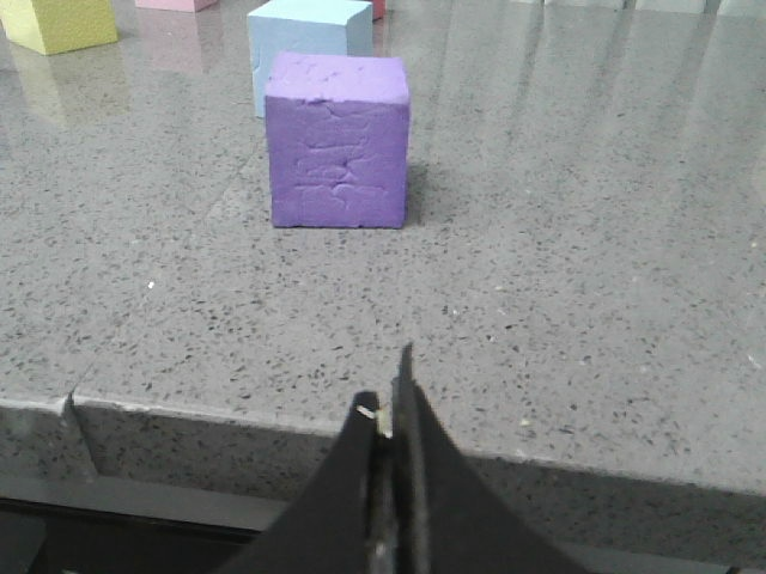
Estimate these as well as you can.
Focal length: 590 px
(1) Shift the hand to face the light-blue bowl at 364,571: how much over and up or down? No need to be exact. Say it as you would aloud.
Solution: Not visible.
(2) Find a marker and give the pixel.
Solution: No marker in this image.
(3) Is a purple cube visible?
Solution: Yes.
